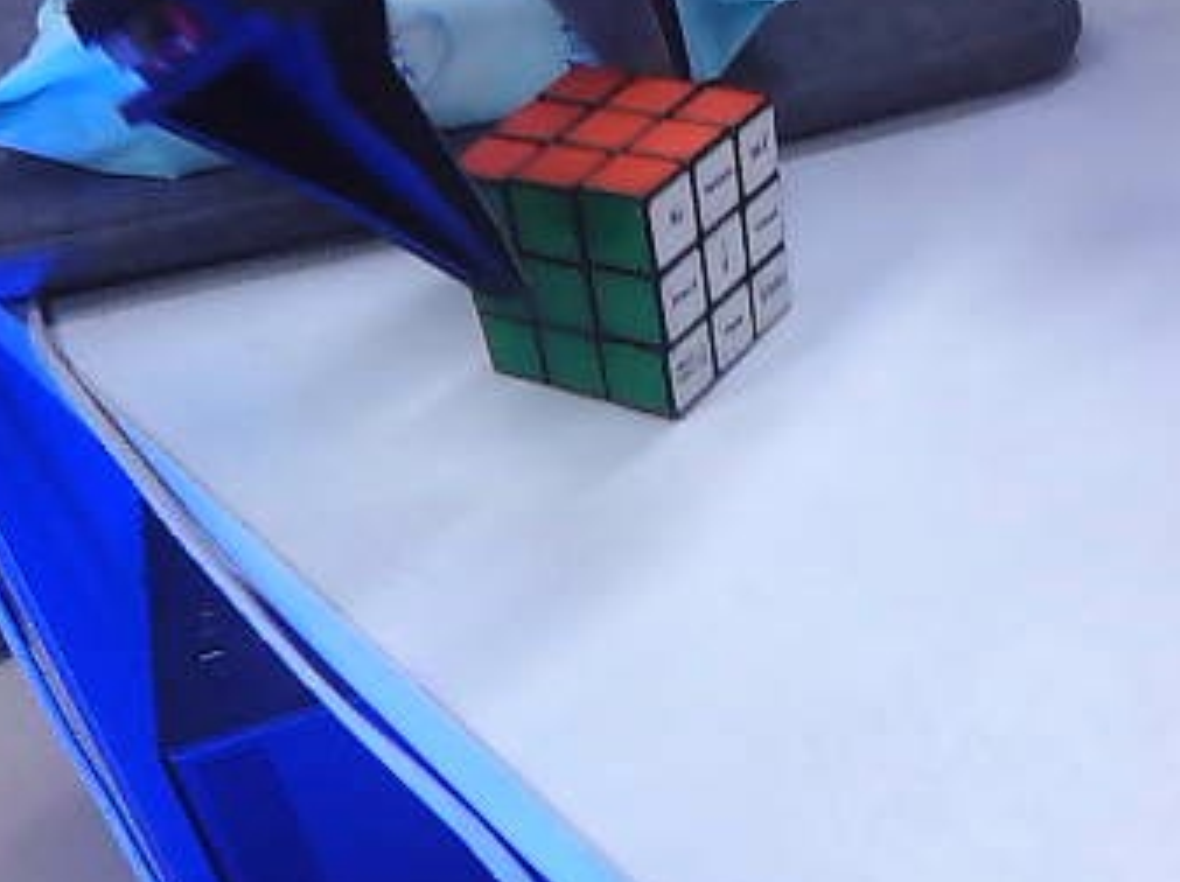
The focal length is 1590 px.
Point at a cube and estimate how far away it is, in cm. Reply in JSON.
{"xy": [632, 194], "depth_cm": 34.7}
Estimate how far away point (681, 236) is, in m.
0.358
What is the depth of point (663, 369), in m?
0.371
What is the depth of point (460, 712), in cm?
31.0
